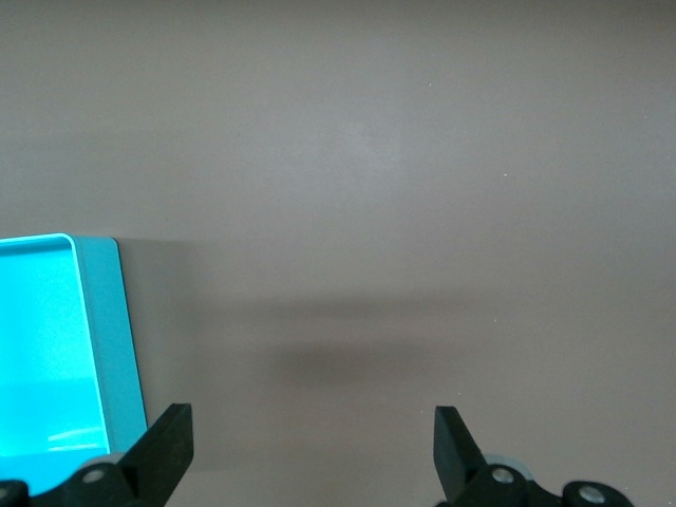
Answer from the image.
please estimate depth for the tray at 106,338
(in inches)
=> 19.7 inches
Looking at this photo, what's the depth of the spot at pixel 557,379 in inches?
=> 22.2 inches
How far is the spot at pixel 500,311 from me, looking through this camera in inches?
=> 21.9 inches
